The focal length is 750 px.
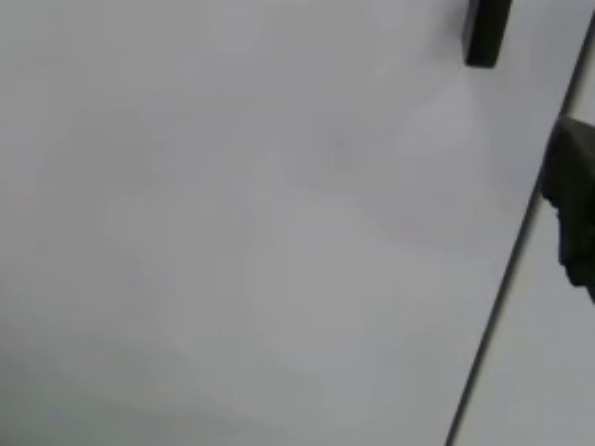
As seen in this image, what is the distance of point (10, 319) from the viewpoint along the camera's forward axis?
1.534 feet

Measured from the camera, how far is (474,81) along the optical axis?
29.4cm

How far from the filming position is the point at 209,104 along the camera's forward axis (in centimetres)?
33.1

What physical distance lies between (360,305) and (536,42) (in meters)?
0.166

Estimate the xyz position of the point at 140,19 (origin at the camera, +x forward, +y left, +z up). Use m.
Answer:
(0.308, 0.067, 0.087)

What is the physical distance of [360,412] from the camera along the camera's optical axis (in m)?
0.453

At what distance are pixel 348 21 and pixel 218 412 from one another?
0.942 ft

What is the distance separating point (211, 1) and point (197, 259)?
0.149m

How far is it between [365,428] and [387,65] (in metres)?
0.246

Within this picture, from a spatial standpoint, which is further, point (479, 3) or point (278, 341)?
point (278, 341)

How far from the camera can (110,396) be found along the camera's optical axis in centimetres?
50.2

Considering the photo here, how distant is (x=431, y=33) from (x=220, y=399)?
27.8 centimetres

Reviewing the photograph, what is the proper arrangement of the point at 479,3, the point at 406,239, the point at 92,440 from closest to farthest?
the point at 479,3 → the point at 406,239 → the point at 92,440

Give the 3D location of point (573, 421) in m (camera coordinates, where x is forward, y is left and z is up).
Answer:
(0.423, -0.143, -0.104)

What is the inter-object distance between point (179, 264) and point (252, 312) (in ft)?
0.157

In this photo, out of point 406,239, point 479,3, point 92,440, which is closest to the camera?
point 479,3

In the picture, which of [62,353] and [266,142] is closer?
[266,142]

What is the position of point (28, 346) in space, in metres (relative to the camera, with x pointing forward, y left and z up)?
(0.482, 0.177, -0.081)

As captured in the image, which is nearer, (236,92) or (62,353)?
(236,92)

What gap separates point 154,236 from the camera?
0.393 m

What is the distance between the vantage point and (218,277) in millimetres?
400

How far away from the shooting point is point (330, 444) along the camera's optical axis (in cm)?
48.2

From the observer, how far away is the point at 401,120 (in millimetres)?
314
